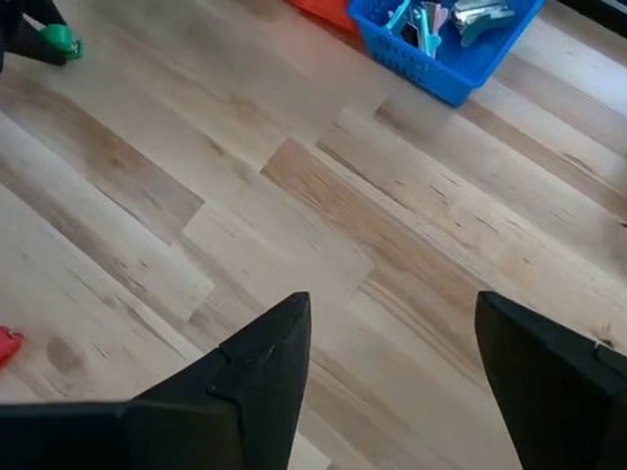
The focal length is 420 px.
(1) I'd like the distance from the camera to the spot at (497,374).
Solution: about 90 millimeters
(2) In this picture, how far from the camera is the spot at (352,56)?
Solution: about 357 millimeters
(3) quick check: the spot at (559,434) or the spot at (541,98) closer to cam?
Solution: the spot at (559,434)
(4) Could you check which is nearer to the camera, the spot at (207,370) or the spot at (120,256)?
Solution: the spot at (207,370)
